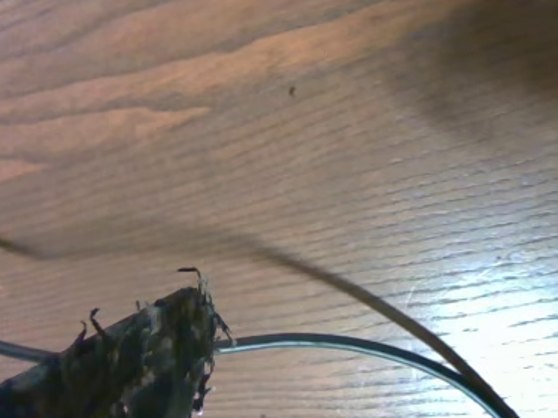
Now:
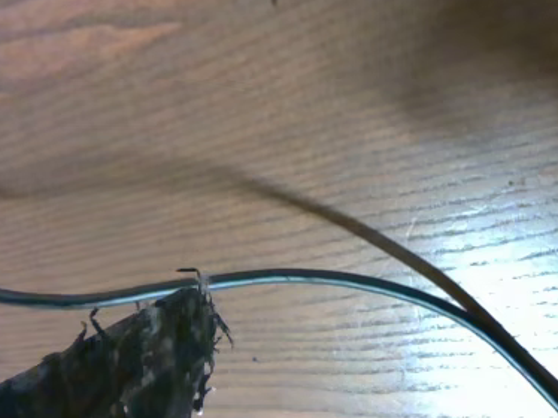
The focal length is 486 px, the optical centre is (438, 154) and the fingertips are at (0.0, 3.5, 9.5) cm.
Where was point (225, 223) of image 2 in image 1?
[240, 287]
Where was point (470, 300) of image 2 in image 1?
[463, 364]
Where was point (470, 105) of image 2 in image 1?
[463, 187]
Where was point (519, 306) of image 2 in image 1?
[508, 370]
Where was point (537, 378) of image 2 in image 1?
out of view
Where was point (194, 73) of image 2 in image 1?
[219, 152]
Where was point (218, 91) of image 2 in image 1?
[239, 168]
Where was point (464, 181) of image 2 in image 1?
[457, 254]
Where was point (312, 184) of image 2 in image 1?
[321, 254]
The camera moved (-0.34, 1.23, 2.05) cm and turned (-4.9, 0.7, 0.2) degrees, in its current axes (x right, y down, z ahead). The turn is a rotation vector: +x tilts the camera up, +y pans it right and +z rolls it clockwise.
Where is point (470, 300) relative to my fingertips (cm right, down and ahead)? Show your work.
Match in image 1: (463, 364)
Lens distortion: small
With the camera's turn undone = (463, 364) rotated by (4.9, -0.7, -0.2) degrees = (457, 316)
Shift in y = 316 - 300 = 16 px
Pixels from centre = 316 - 154 = 162 px
Depth = (focal length × move down - pixels from centre × move ahead) / shift = (486 × 1.23 - 162 × 2.05) / 16 = (597.78 - 332.1) / 16 = 265.68 / 16 = 16.6 cm
Right of the camera = (x - centre x) × depth / focal length = (470 - 438) × 16.6 / 486 = 1.1 cm
Down from the camera = (y - centre y) × depth / focal length = (300 - 154) × 16.6 / 486 = 5.0 cm
Offset = (right, down, depth) - fingertips = (1.1, 5.0, 16.6) - (0.0, 3.5, 9.5) = (1.1, 1.5, 7.1) cm
Would the fingertips close on that exact spot? no
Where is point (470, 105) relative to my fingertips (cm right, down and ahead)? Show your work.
Match in image 1: (463, 187)
Lens distortion: small
With the camera's turn undone = (463, 187) rotated by (4.9, -0.7, -0.2) degrees = (457, 145)
Shift in y = 145 - 105 = 40 px
Pixels from centre = 145 - 154 = -9 px
Depth = (focal length × move down - pixels from centre × move ahead) / shift = (486 × 1.23 - (-9) × 2.05) / 40 = (597.78 - (-18.45)) / 40 = 616.23 / 40 = 15.4 cm
Right of the camera = (x - centre x) × depth / focal length = (470 - 438) × 15.4 / 486 = 1.0 cm
Down from the camera = (y - centre y) × depth / focal length = (105 - 154) × 15.4 / 486 = -1.6 cm
Offset = (right, down, depth) - fingertips = (1.0, -1.6, 15.4) - (0.0, 3.5, 9.5) = (1.0, -5.1, 5.9) cm
Would the fingertips close on that exact spot? no
